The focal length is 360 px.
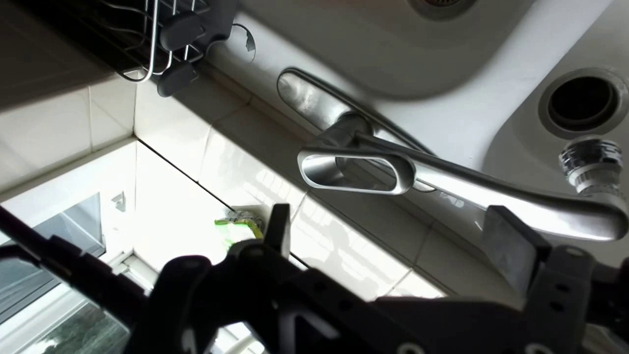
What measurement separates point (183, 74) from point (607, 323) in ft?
1.576

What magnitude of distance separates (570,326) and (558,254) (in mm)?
44

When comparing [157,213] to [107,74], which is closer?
[107,74]

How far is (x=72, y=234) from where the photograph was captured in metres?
0.636

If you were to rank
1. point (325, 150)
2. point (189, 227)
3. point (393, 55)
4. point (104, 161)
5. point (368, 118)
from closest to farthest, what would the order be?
point (325, 150)
point (393, 55)
point (368, 118)
point (104, 161)
point (189, 227)

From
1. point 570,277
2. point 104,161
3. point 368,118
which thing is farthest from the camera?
point 104,161

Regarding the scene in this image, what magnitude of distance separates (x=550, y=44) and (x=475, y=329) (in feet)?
1.127

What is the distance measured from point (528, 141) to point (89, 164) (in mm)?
552

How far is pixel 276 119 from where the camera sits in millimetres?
515

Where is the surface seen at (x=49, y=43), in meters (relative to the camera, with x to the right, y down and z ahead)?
(-0.338, -0.171, 0.456)

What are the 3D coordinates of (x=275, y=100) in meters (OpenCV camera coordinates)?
(-0.058, -0.109, 0.502)

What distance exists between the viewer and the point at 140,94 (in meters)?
0.506

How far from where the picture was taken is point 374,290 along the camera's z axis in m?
0.472

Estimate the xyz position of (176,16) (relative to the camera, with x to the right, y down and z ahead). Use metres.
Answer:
(-0.147, -0.169, 0.375)

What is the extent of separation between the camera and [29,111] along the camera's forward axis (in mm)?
390

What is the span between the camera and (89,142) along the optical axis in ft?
1.609

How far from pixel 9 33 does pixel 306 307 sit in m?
0.562

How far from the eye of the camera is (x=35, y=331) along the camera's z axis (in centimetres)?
61.0

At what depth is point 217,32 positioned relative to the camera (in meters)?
0.468

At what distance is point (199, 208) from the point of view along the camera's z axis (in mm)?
559

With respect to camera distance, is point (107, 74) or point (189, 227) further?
point (189, 227)

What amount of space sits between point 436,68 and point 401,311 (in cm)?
35.1

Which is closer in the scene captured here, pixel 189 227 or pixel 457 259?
pixel 457 259
